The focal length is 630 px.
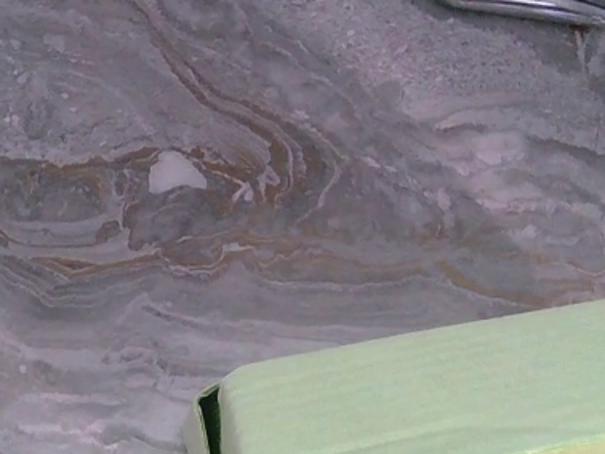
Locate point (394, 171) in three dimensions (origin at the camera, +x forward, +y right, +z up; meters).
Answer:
(0.256, 0.036, 0.021)

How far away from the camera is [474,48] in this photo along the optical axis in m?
0.289

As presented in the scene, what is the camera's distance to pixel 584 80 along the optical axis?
0.963 feet

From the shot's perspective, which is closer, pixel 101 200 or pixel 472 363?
pixel 472 363

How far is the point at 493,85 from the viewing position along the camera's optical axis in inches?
11.13

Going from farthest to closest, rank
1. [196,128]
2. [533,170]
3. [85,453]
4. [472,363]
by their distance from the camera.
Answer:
[533,170] → [196,128] → [85,453] → [472,363]

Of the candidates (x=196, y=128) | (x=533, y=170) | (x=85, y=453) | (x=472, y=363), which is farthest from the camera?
(x=533, y=170)

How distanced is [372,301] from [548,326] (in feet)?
0.393

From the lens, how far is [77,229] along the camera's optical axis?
0.724 feet

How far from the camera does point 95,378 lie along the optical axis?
0.201 meters

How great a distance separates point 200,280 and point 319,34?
0.122m

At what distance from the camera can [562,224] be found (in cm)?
26.1

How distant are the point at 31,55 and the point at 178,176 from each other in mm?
79

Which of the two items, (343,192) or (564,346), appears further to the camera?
(343,192)

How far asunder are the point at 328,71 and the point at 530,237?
105 millimetres

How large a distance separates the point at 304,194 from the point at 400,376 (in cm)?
14.9

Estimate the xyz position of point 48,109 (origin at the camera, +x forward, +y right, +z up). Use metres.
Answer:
(0.238, -0.098, 0.046)

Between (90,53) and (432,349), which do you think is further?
(90,53)

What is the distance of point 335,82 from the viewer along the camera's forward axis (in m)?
0.268

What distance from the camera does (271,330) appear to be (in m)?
0.220

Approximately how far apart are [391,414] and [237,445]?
24 millimetres

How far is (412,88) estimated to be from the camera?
0.274 meters

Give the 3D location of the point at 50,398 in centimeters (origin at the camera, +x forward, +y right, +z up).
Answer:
(19.5, -8.3, -5.6)
